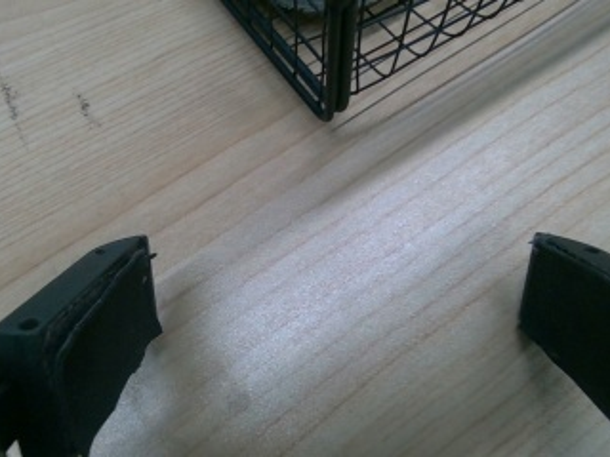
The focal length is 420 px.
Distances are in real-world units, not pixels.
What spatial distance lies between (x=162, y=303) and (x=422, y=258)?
0.069m

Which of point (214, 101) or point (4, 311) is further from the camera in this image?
point (214, 101)

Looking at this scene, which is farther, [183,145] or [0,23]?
[0,23]

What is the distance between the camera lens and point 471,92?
12.9cm

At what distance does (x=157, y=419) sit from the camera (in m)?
0.097

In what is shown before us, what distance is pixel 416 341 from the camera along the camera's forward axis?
0.101m

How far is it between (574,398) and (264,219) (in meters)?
0.086

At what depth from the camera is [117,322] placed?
72 millimetres

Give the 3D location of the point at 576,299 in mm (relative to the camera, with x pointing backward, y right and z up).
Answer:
(-75, 49, -13)

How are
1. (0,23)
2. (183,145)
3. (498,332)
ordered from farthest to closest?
(0,23) → (183,145) → (498,332)

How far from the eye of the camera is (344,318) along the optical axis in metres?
0.104

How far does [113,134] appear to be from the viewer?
0.126m

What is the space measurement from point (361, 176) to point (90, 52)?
0.336 ft

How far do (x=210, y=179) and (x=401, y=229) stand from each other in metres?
0.056

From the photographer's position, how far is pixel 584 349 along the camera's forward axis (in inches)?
2.94

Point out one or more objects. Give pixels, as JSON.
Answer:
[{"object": "wire basket", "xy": [338, 48]}]

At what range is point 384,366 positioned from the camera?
0.327 ft

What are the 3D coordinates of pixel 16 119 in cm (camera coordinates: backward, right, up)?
(-13.0, -9.3, 3.5)
